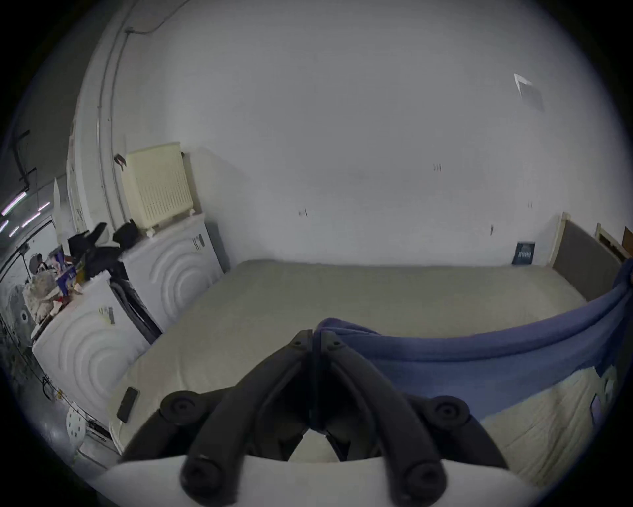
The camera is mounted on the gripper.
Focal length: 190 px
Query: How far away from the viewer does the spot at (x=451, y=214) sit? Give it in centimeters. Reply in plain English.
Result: The camera is 70.1 cm from the spot at (x=451, y=214).
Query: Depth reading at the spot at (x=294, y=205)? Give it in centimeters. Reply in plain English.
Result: Maybe 92.1 cm.
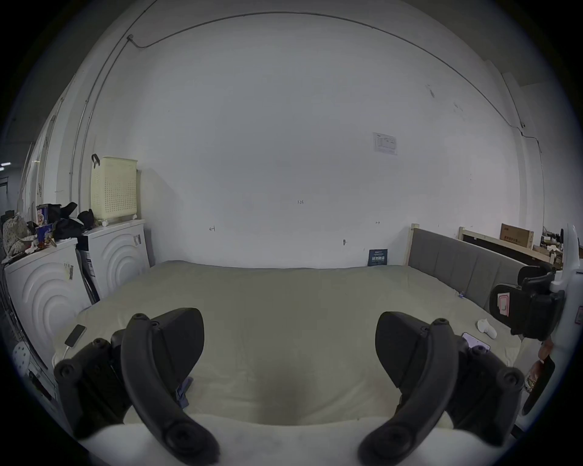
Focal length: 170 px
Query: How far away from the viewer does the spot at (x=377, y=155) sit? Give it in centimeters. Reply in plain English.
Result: The camera is 112.5 cm from the spot at (x=377, y=155).
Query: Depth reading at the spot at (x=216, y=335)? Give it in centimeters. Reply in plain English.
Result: Maybe 51.3 cm.
